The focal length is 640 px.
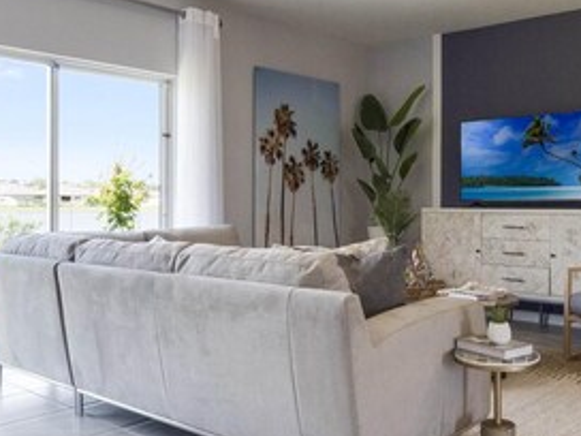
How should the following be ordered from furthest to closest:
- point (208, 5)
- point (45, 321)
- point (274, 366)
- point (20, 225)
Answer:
point (208, 5) > point (20, 225) > point (45, 321) > point (274, 366)

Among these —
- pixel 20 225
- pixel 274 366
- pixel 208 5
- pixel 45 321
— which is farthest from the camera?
pixel 208 5

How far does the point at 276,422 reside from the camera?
7.28 feet

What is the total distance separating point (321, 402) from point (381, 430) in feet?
0.73

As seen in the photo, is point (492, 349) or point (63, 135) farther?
point (63, 135)

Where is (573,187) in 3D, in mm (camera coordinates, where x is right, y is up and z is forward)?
(2253, 244, 4900)

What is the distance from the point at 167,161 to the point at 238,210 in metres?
0.73

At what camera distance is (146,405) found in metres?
2.76

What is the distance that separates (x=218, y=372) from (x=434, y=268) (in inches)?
138

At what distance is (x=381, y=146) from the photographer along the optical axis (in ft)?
20.9

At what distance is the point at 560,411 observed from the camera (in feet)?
9.91

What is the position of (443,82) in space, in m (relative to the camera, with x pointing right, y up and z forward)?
(1.46, 1.28, 5.95)

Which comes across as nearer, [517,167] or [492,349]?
[492,349]

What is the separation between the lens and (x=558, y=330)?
4949 millimetres

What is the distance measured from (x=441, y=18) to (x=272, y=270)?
3.94 m

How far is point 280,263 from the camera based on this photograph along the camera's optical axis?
2.23 m

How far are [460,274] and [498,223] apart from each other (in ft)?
1.85

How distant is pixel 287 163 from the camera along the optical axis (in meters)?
5.84

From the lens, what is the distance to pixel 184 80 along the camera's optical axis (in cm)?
493

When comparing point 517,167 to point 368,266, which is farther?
point 517,167

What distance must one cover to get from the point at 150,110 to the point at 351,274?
10.5ft

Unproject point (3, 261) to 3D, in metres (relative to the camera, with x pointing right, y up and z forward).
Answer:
(-1.41, -0.22, 3.37)

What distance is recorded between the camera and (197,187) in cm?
493
